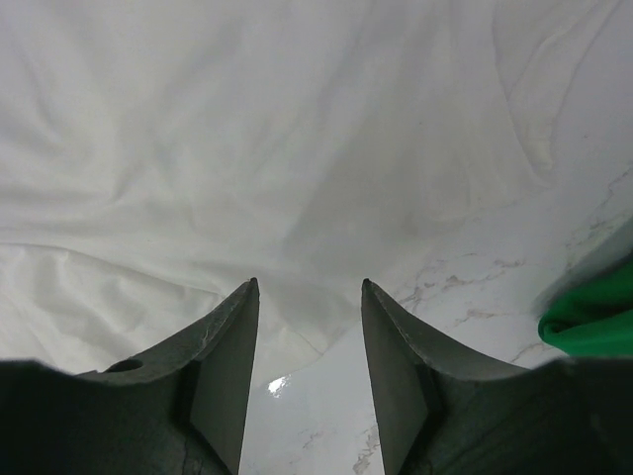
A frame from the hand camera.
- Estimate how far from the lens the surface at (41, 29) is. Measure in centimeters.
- approximately 13.3 centimeters
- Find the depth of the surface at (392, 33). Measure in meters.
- approximately 0.140 meters
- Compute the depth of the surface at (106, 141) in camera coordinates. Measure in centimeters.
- approximately 15.2 centimeters
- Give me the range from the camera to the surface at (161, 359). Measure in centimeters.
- approximately 7.8 centimeters
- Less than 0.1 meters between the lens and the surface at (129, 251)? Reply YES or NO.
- NO
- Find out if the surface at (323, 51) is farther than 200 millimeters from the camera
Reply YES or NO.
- NO
